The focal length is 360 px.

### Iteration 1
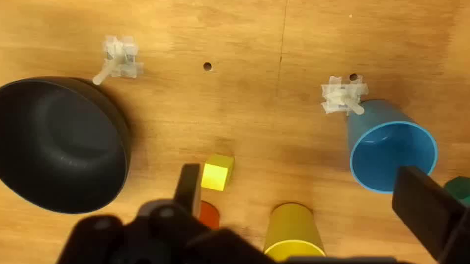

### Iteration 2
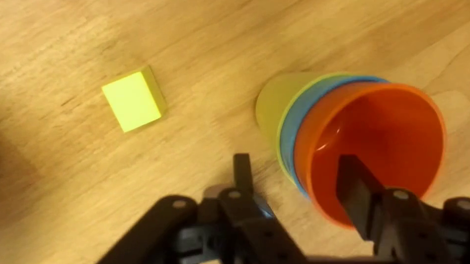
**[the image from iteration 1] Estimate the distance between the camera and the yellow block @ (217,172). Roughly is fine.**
Close to 17 inches.

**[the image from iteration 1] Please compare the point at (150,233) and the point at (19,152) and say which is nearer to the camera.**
The point at (150,233) is closer to the camera.

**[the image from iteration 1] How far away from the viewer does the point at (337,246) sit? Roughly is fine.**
Somewhere near 20 inches.

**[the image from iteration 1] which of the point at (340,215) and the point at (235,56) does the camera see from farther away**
That's the point at (340,215).

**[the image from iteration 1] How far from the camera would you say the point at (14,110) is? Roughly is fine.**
16 inches or so.

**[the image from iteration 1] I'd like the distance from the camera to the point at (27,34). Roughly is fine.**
16 inches, roughly.

